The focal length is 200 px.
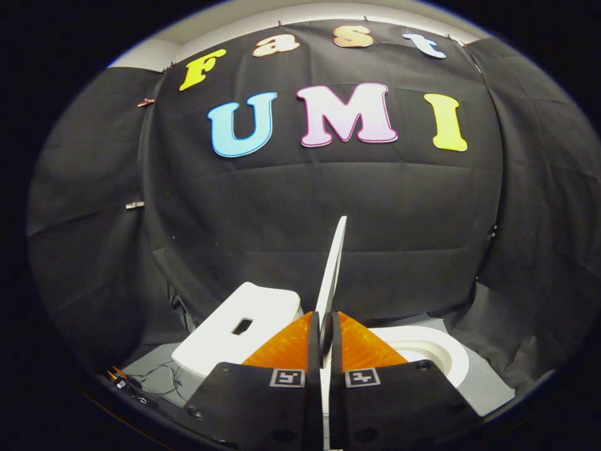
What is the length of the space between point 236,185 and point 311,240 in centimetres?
42.8

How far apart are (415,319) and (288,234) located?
3.035 feet

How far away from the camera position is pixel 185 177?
0.88m

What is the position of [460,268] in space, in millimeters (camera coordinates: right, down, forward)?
(775, 243, 735)

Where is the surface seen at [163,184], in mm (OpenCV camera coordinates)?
(-783, -262, 909)

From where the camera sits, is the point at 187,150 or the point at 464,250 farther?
the point at 187,150

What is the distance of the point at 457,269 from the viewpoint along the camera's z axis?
73.9 cm

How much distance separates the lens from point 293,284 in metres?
0.96

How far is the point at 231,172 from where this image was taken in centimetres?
82.5

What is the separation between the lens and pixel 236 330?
1.357ft

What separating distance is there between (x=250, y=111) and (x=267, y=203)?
0.49 m

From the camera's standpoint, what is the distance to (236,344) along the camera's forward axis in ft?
1.15

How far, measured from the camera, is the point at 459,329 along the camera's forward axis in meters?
0.77

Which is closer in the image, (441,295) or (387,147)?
(387,147)

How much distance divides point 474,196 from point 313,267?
0.82m

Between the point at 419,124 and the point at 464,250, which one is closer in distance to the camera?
the point at 419,124

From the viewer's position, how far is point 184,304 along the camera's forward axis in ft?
3.42

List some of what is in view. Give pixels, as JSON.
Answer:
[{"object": "white toilet", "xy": [421, 354]}, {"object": "plain grey floor", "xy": [484, 382]}]
